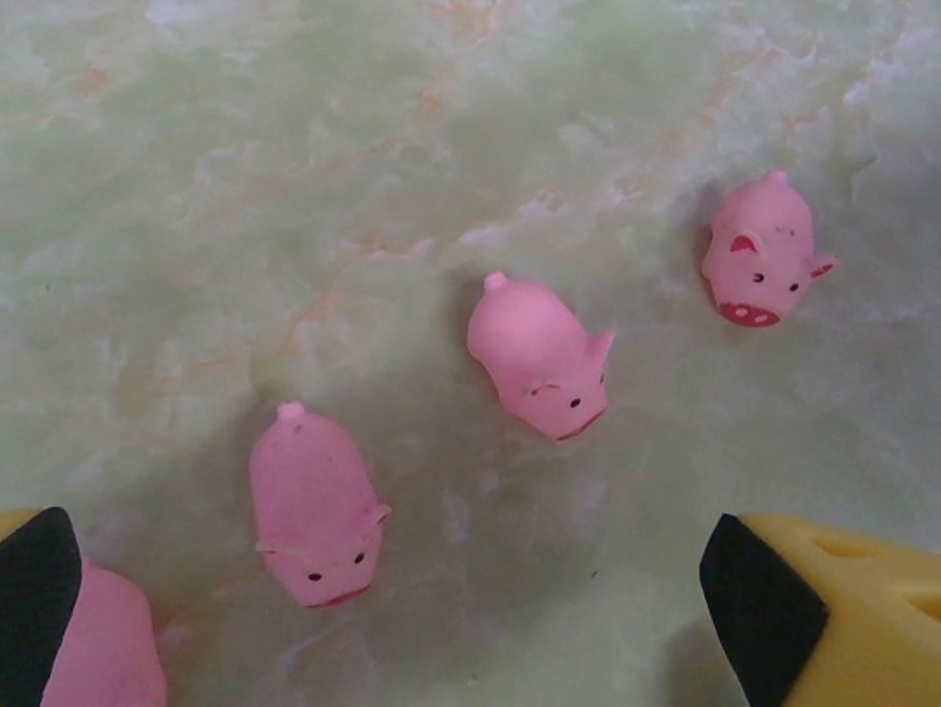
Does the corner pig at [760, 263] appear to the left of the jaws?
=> no
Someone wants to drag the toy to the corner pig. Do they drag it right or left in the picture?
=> right
